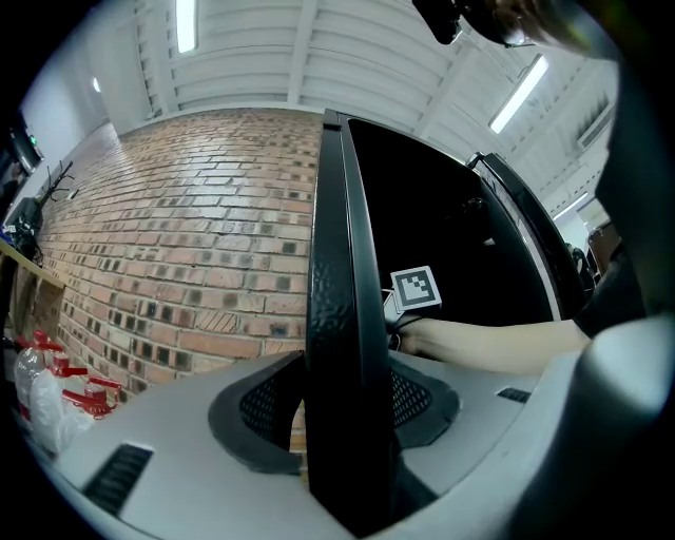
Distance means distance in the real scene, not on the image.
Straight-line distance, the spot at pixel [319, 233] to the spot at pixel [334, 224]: 1.2cm.
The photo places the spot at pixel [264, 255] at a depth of 44.4cm.
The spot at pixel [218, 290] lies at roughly 37.3cm from the camera.
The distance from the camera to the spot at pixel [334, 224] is 10.0cm.
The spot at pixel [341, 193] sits 11.0cm from the camera.
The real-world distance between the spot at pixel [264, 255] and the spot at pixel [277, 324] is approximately 20.1cm.
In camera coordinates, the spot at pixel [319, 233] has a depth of 9.7cm.
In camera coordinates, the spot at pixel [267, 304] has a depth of 39.4cm.
